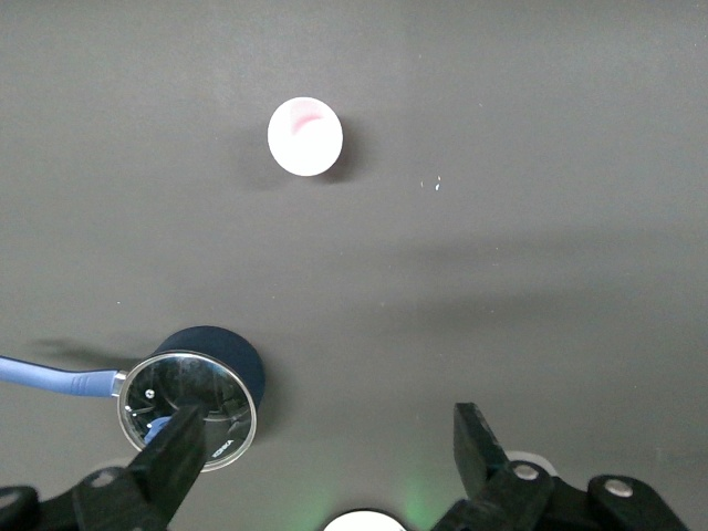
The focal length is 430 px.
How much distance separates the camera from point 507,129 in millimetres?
504

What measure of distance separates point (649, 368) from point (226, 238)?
607 mm

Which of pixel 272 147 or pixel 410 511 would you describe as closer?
pixel 272 147

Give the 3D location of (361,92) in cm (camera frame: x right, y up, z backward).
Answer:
(0.4, 20.6, -49.4)

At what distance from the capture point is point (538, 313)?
1.878ft

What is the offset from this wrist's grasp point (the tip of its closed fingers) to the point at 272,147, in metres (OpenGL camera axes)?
(-0.075, 0.186, -0.269)

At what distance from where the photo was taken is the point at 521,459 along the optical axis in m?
0.639

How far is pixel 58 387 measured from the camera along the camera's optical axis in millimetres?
518

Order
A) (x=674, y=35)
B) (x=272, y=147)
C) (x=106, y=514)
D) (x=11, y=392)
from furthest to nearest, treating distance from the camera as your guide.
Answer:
(x=11, y=392) > (x=674, y=35) > (x=272, y=147) > (x=106, y=514)

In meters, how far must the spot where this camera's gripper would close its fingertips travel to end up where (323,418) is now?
0.487

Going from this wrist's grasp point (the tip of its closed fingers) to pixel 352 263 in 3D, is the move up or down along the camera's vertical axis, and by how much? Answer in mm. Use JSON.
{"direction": "up", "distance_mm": 71}

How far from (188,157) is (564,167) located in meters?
0.456

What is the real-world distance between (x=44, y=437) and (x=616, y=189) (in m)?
0.870

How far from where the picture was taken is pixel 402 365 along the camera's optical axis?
598mm

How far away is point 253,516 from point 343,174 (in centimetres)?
55.4

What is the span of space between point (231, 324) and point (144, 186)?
20.8 cm

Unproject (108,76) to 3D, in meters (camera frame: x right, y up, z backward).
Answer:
(-0.288, 0.224, -0.491)

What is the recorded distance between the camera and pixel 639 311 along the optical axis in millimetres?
570

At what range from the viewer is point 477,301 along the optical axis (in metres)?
0.569

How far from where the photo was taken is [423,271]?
557 mm

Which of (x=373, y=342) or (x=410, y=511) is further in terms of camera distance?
(x=410, y=511)

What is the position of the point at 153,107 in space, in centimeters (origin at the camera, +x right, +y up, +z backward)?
(-24.0, 19.1, -50.1)

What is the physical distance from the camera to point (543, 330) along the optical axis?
0.580 metres

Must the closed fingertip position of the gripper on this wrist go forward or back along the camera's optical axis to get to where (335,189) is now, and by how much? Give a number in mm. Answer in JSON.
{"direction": "forward", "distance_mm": 363}

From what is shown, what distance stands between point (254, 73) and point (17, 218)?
1.176 feet

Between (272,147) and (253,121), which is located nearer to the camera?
(272,147)

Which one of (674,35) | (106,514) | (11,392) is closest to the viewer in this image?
(106,514)
